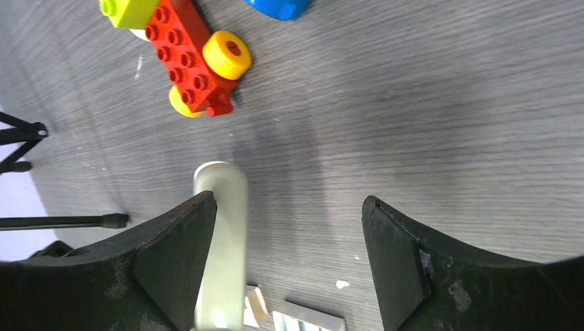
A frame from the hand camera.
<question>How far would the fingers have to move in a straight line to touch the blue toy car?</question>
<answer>9.3 centimeters.</answer>
